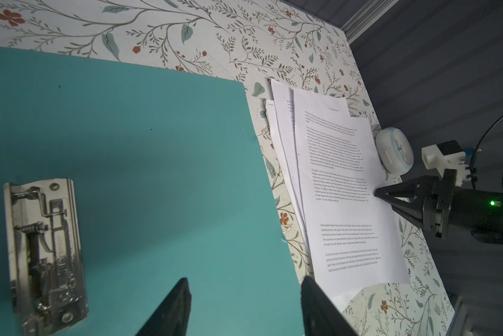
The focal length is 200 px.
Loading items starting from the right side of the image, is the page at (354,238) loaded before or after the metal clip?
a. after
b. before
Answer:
b
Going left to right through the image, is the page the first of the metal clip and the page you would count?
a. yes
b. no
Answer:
b
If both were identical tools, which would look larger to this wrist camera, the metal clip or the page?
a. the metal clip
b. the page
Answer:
a
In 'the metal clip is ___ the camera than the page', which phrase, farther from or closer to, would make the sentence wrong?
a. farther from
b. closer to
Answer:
a
